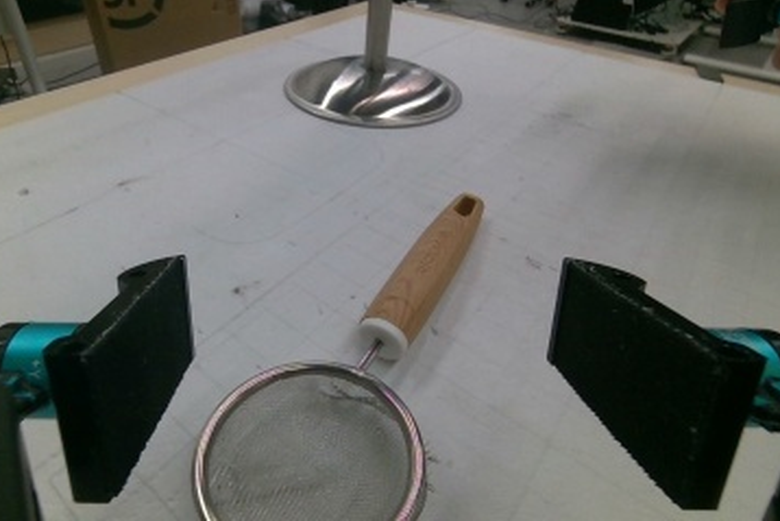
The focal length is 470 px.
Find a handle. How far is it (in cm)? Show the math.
Position in the image: (404, 306)
Endpoints: (404, 260), (445, 288)
Span in the image = √((445 − 404)² + (288 − 260)²) = 50 px
Real span ≈ 2.1 cm
Depth = focal length × real span ÷ span in the image = 470 × 2.1 ÷ 50 = 19.7 cm
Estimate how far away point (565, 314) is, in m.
0.097
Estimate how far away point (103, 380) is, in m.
0.067
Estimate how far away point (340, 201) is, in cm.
27.4
